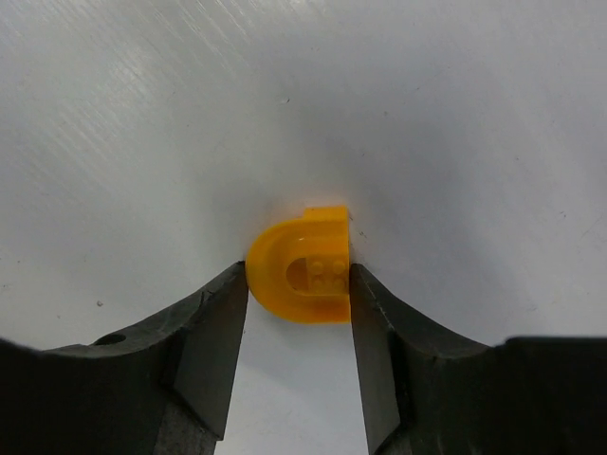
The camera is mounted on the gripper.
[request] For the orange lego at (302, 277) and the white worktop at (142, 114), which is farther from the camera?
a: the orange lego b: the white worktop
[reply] a: the orange lego
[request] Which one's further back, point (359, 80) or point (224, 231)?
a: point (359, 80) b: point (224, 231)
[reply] b: point (224, 231)
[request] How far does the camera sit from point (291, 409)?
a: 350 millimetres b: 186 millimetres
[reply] b: 186 millimetres
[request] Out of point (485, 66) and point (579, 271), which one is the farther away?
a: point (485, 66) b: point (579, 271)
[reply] b: point (579, 271)
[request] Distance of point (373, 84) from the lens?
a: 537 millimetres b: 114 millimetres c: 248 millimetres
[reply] b: 114 millimetres
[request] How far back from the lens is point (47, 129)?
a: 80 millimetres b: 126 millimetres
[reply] b: 126 millimetres
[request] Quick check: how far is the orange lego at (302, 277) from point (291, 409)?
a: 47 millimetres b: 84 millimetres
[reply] b: 84 millimetres
